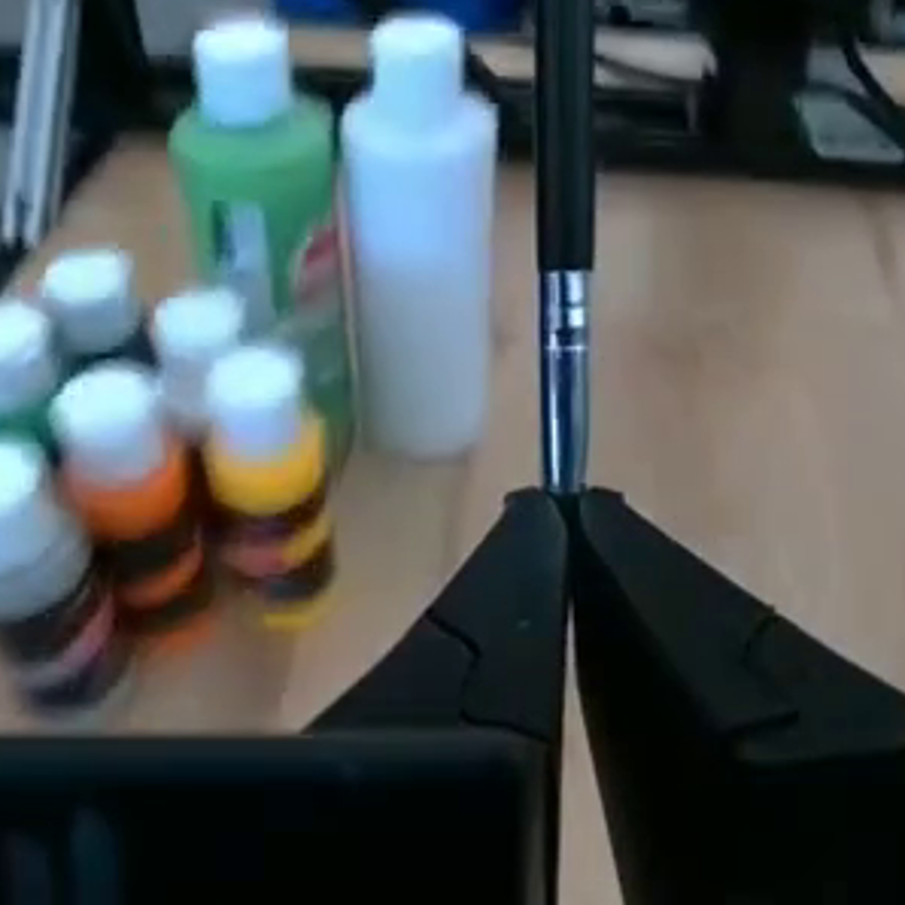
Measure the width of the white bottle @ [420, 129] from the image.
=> 0.045 metres.
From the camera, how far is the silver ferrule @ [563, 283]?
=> 0.111 metres.
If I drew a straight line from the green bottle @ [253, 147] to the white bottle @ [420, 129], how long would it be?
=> 0.050 metres.
